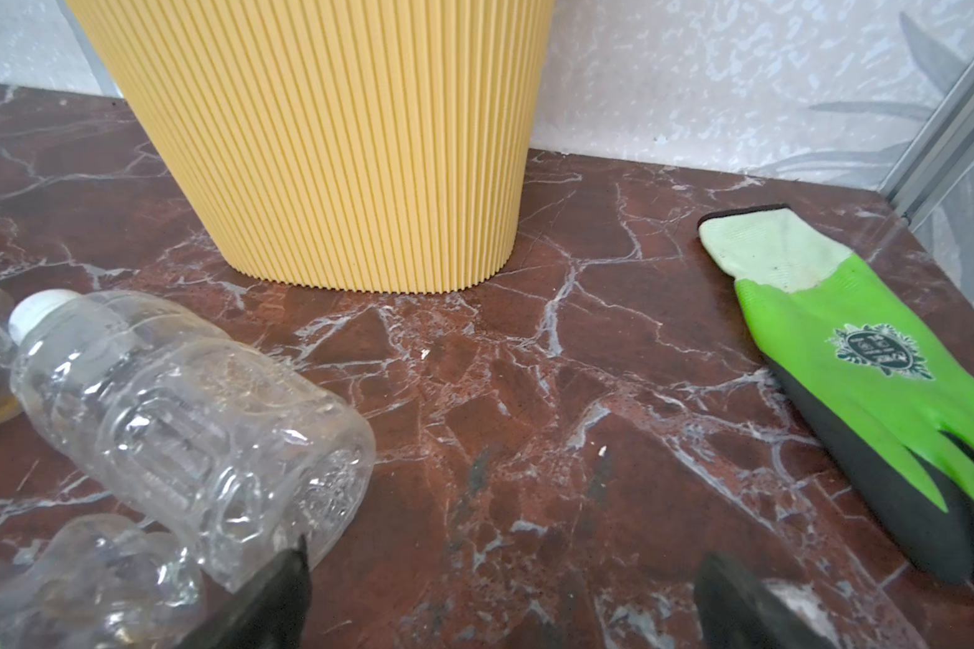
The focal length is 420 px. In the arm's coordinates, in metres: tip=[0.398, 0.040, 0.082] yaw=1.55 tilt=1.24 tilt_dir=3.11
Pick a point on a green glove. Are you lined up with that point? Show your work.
Green glove: at (970, 488)
Where the gripper would land if lowered straight down: (482, 642)
Gap right in the image ≈ 0.195 m
Gap up in the image ≈ 0.045 m
Image right, in the arm's axes = (cos(yaw), sin(yaw)) = (cos(1.55), sin(1.55)) = (0.021, 1.000)
Image up, in the arm's axes = (-sin(yaw), cos(yaw)) = (-1.000, 0.021)
Move = gap right * image right + gap up * image up = 0.195 * (0.021, 1.000) + 0.045 * (-1.000, 0.021) = (-0.041, 0.196) m
Goal = tip + move = (0.398, 0.040) + (-0.041, 0.196) = (0.357, 0.236) m
Length of the move = sqrt((-0.041)^2 + 0.196^2) = 0.200 m
Lined up (within 0.02 m)? 0.200 >= 0.02, so no
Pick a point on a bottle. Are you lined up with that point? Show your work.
Bottle: at (211, 439)
Where the gripper would land if lowered straight down: (482, 642)
Gap right in the image ≈ -0.083 m
Gap up in the image ≈ 0.036 m
Image right, in the arm's axes = (cos(yaw), sin(yaw)) = (cos(1.55), sin(1.55)) = (0.021, 1.000)
Image up, in the arm's axes = (-sin(yaw), cos(yaw)) = (-1.000, 0.021)
Move = gap right * image right + gap up * image up = -0.083 * (0.021, 1.000) + 0.036 * (-1.000, 0.021) = (-0.038, -0.082) m
Goal = tip + move = (0.398, 0.040) + (-0.038, -0.082) = (0.360, -0.042) m
Length of the move = sqrt((-0.038)^2 + (-0.082)^2) = 0.090 m
Lined up (within 0.02 m)? 0.090 >= 0.02, so no
